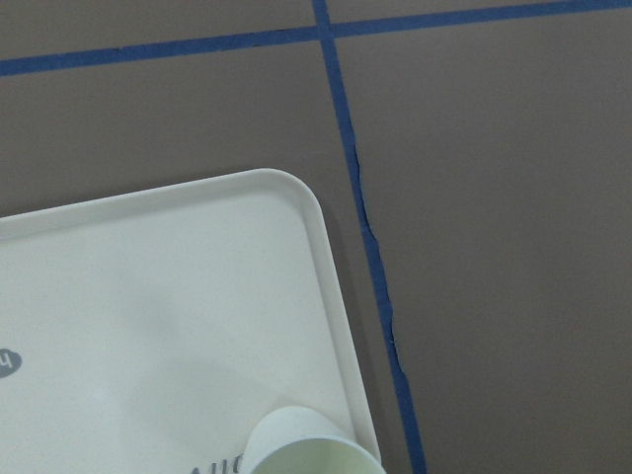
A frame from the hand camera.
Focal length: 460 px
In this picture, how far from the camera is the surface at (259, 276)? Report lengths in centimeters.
approximately 29.1 cm
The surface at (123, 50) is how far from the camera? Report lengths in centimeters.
approximately 28.8 cm
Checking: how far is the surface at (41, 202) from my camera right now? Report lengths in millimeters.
approximately 273 mm
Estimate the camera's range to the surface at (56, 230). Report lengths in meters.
approximately 0.272 m
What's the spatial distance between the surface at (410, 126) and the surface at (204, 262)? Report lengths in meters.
approximately 0.165 m
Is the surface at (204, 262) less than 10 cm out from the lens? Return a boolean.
false
